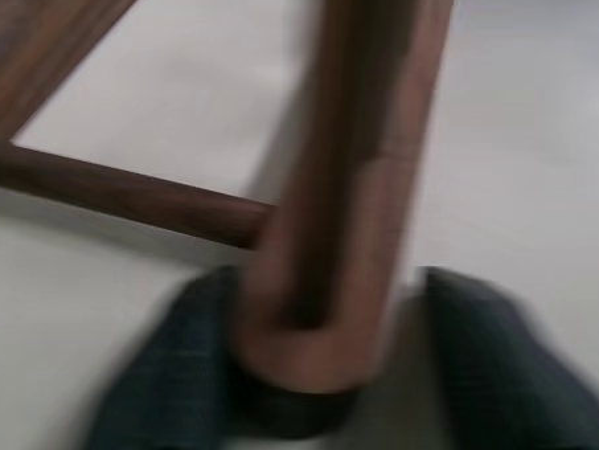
distance the spot at column 209, row 205 and the spot at column 242, row 428
Use centimetres. Answer: 4.4
In this image, which is closer: the spot at column 209, row 205 or the spot at column 99, row 410? Answer: spot at column 99, row 410
Tell me the distance between the spot at column 318, row 338 and the spot at column 99, row 410. Use centimetres. Answer: 3.4
Which is further off, the spot at column 318, row 338 or the spot at column 136, row 262? Answer: spot at column 136, row 262
distance camera the spot at column 98, row 289
Use centimetres. Answer: 9.8
What depth would a depth sensor at the camera report for the spot at column 290, row 221 (centimetres)? Answer: 9.8
How far into the scene is the spot at column 242, row 428, counting from the camera (centimetres)? Answer: 8.5
